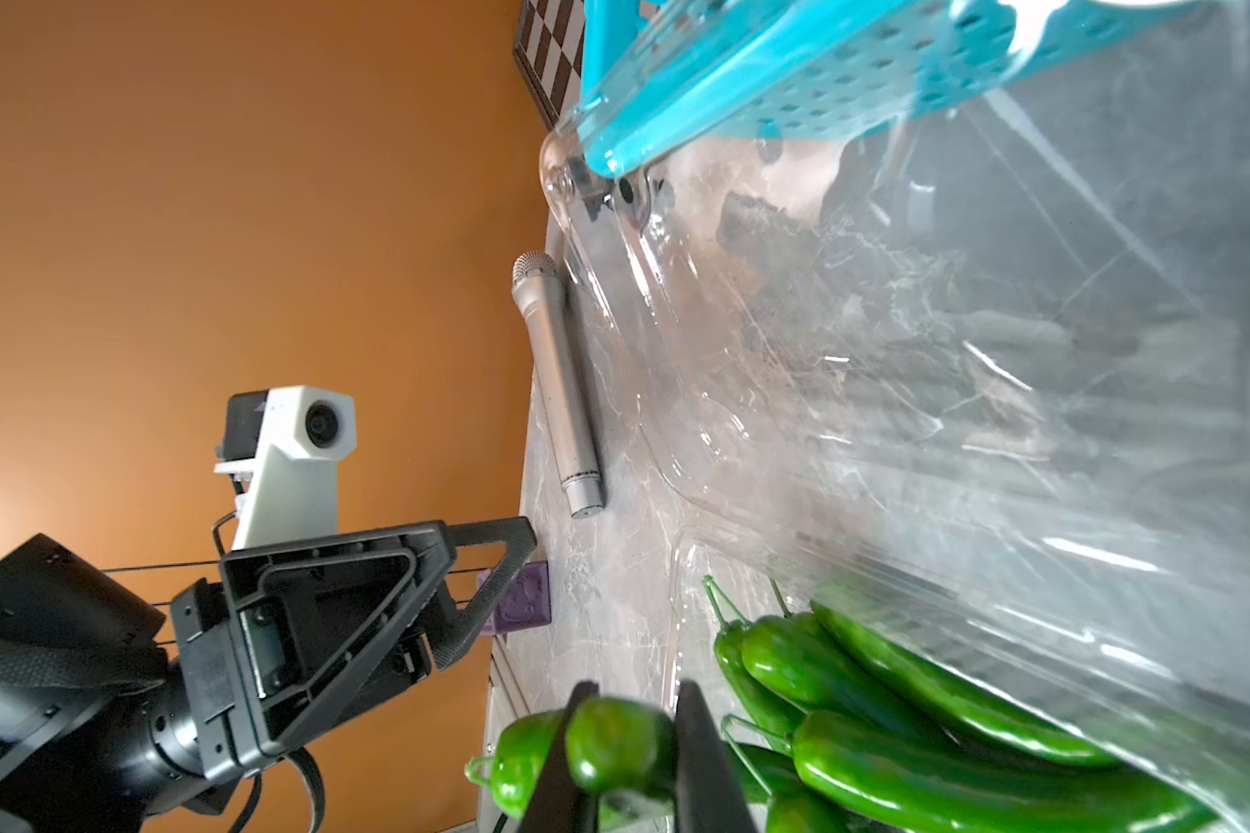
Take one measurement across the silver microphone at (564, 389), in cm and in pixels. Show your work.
Actual size: about 22.5 cm
Opposite edges: (529, 252), (596, 513)
Size in the image = sqrt((596 - 529)^2 + (513 - 252)^2) = 269 px
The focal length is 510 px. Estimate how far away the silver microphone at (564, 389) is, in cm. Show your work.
Distance from the camera = focal length * actual size / size in the image = 510 * 22.5 / 269 = 42.7 cm
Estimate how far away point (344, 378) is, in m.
0.497
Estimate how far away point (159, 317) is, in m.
0.429
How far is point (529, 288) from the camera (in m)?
0.442
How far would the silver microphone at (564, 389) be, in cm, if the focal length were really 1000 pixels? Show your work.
Distance from the camera = focal length * actual size / size in the image = 1000 * 22.5 / 269 = 83.6 cm
